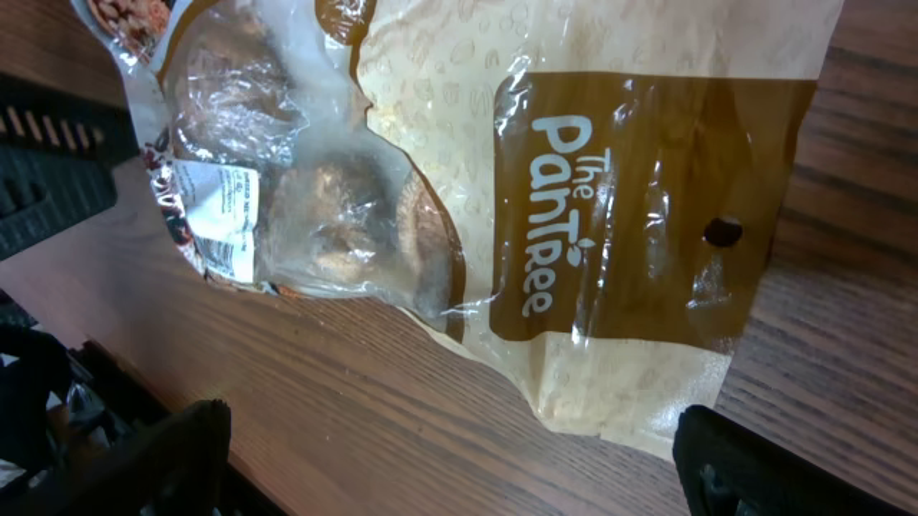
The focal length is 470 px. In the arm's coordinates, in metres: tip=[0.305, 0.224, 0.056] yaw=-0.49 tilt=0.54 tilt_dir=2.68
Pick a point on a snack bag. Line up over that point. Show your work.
Snack bag: pixel (492, 162)
Going straight down, the gripper lands at: (533, 328)
Gap right in the image ≈ -0.013 m
Gap up in the image ≈ 0.044 m
Image right, in the arm's axes = (cos(yaw), sin(yaw)) = (cos(-0.49), sin(-0.49)) = (0.882, -0.471)
Image up, in the arm's axes = (-sin(yaw), cos(yaw)) = (0.471, 0.882)
Move = gap right * image right + gap up * image up = -0.013 * (0.882, -0.471) + 0.044 * (0.471, 0.882) = (0.009, 0.045) m
Target = tip + move = (0.305, 0.224) + (0.009, 0.045) = (0.314, 0.269) m
Length of the move = sqrt(0.009^2 + 0.045^2) = 0.046 m
Lined up to begin with (within 0.02 m)? 0.046 >= 0.02, so no
